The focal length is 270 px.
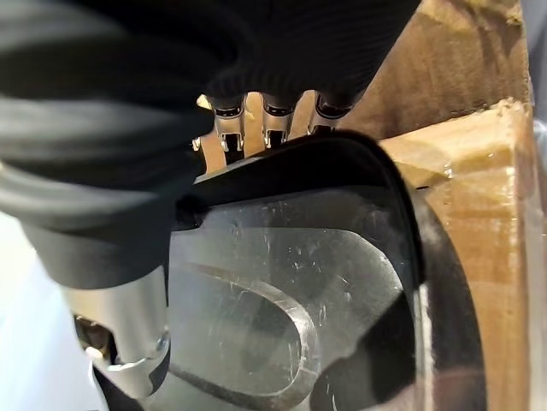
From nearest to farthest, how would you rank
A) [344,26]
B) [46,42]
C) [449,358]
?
1. [46,42]
2. [344,26]
3. [449,358]

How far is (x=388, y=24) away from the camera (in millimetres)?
61

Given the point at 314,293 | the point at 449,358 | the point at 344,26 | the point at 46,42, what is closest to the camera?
the point at 46,42

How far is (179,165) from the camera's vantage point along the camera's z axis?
0.061 m

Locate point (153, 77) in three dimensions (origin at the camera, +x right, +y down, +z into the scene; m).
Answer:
(-0.019, -0.025, 0.048)

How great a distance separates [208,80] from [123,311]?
2.35 inches

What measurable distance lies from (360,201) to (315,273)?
0.042 m

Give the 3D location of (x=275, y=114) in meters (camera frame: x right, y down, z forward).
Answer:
(0.007, -0.047, 0.122)

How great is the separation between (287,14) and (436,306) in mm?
87

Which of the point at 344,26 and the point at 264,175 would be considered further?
the point at 264,175

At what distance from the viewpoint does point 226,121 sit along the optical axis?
0.425 feet

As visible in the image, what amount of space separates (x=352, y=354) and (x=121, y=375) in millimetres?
91

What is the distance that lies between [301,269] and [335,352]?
0.042m

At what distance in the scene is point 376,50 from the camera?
0.069 meters

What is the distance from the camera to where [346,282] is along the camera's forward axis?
12.7 cm

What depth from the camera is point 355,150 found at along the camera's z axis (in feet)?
0.371

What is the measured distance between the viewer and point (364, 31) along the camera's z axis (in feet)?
0.203

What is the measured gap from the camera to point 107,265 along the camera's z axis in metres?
0.060

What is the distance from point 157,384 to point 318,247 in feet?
0.299

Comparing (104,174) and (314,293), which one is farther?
(314,293)

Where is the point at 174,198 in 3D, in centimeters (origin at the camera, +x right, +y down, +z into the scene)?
(-2.0, -0.5, 6.3)

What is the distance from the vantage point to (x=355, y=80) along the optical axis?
8.3 centimetres
